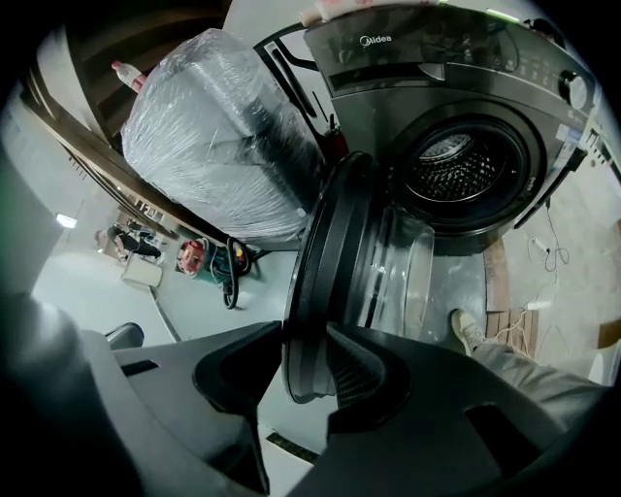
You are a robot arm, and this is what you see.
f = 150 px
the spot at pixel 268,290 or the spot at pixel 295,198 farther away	The spot at pixel 268,290.
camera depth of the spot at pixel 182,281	160.1 cm.
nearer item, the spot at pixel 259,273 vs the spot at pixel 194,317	The spot at pixel 259,273.
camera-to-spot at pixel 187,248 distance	85.2 cm.
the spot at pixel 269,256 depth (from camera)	108.9 cm.
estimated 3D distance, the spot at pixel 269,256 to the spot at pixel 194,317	113.1 cm.
